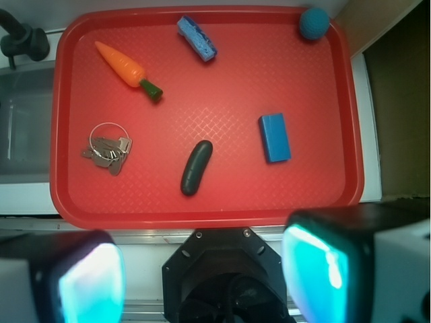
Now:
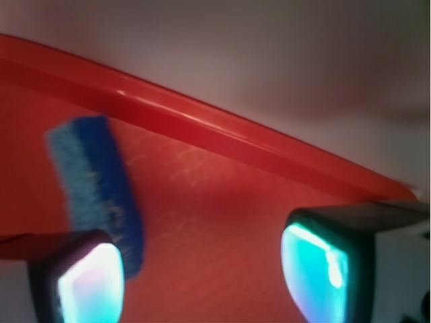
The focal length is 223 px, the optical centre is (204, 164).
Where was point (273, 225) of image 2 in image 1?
[267, 41]
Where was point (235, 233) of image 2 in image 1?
[254, 47]
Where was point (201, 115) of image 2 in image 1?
[226, 10]
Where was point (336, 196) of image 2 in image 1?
[288, 24]
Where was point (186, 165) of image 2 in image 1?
[228, 30]
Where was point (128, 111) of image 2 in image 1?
[204, 18]
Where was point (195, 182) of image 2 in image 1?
[233, 34]
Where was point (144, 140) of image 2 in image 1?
[211, 27]
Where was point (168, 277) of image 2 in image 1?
[236, 67]
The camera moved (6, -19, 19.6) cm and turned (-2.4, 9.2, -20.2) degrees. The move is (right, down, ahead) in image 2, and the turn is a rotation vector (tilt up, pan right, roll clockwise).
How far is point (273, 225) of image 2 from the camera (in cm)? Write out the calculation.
Match in image 1: (267, 41)
Lens distortion: too large to triangulate
Estimated depth ≈ 12.0 cm
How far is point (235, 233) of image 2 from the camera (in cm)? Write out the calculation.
Match in image 1: (254, 47)
Lens distortion: small
Corrected for the turn = (254, 47) rotated by (2.4, -9.2, 20.2) degrees = (257, 58)
Disparity in y = 58 - 233 = -175 px
Pixels from centre = 58 - 164 = -106 px
Depth = (focal length × move down - pixels from centre × move ahead) / disparity = (223 × (-19) - (-106) × 19.6) / (-175) = (-4237 - (-2077.6)) / (-175) = -2159.4 / (-175) = 12.3 cm
